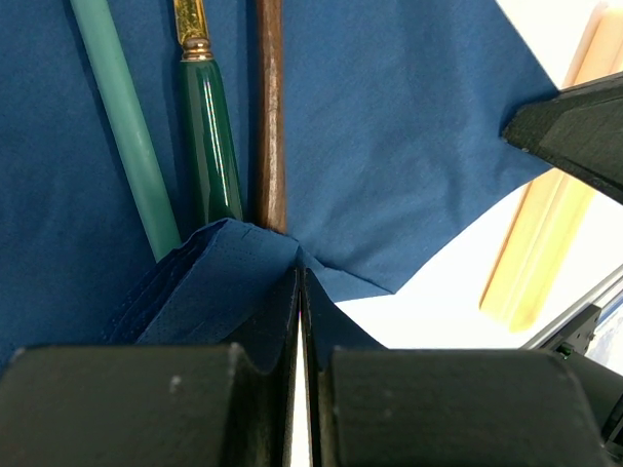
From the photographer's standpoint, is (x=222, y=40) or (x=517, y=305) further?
(x=517, y=305)

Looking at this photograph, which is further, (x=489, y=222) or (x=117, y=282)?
(x=489, y=222)

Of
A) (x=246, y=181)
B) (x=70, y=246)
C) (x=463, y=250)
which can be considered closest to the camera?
(x=70, y=246)

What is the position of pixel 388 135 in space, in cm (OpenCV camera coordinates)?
(3.0, -3.9, 15.9)

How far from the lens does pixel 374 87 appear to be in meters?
0.146

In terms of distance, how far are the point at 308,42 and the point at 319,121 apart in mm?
25

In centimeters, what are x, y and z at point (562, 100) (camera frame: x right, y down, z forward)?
(8.3, -4.4, 13.2)

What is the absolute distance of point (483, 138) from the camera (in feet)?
0.617

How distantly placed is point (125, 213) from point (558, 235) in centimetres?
26.2

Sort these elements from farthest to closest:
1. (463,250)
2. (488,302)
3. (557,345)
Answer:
(557,345) → (488,302) → (463,250)

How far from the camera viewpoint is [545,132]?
133 mm

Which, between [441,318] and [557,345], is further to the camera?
[557,345]

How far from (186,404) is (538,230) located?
26.2 cm

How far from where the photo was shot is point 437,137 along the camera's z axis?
0.174m

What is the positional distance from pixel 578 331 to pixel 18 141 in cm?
47.8

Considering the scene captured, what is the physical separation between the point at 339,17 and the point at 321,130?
0.035 m

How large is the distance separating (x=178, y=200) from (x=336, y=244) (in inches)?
2.73

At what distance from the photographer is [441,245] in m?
0.210

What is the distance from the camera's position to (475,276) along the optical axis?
9.77 inches

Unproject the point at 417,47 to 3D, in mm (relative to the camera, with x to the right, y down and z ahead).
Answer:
(40, -70, 151)

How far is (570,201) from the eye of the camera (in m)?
0.254

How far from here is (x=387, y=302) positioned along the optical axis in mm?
202

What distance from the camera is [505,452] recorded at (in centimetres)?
3.0
